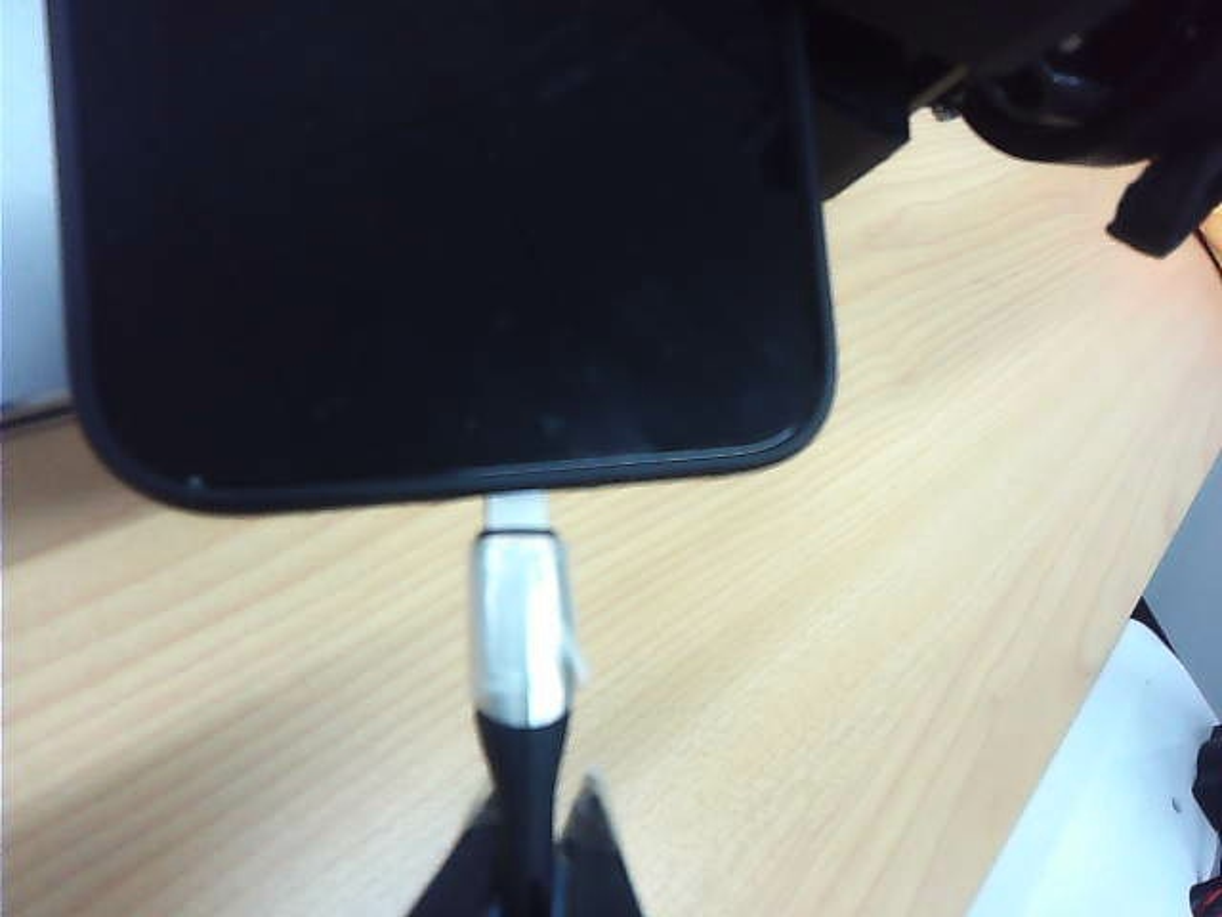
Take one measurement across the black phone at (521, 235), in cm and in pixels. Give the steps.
True size: about 8.0 cm
Opposite edges: (64, 262), (819, 218)
Size in pixels = sqrt((819 - 64)^2 + (262 - 218)^2) = 756 px
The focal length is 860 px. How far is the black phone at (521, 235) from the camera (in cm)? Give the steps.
Depth = focal length * true size / size in pixels = 860 * 8.0 / 756 = 9.1 cm
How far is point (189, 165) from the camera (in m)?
0.08
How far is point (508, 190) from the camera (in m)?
0.09
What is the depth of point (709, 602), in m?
0.23
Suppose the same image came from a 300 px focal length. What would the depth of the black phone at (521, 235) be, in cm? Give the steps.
Depth = focal length * true size / size in pixels = 300 * 8.0 / 756 = 3.2 cm
